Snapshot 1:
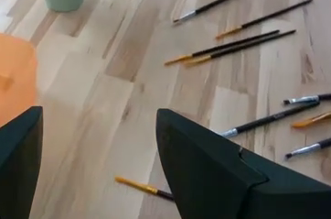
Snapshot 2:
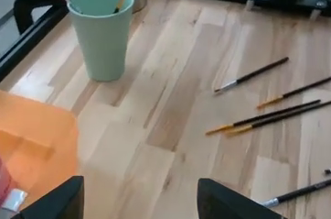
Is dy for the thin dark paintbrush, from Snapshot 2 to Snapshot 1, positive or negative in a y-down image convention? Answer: negative
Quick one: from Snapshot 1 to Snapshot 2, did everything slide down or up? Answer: down
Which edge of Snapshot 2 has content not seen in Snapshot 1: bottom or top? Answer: top
